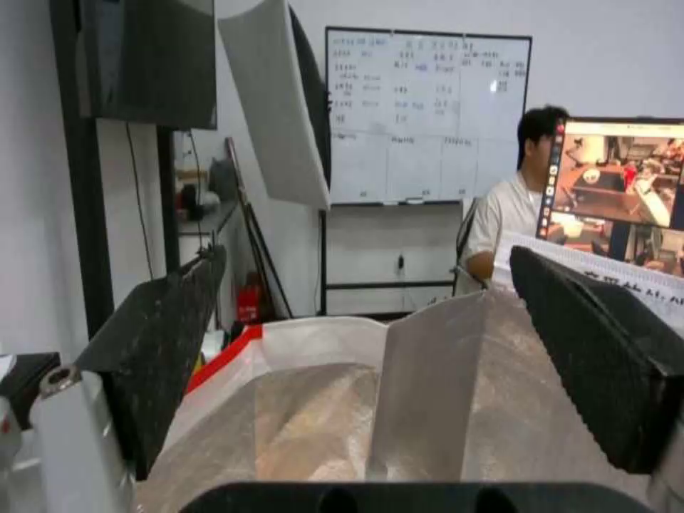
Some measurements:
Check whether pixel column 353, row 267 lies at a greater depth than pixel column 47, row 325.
yes
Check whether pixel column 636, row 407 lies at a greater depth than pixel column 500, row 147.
no
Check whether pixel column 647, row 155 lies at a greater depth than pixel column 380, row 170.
no
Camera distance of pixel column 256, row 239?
approx. 2.75m
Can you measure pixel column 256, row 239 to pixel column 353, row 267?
approx. 0.82m
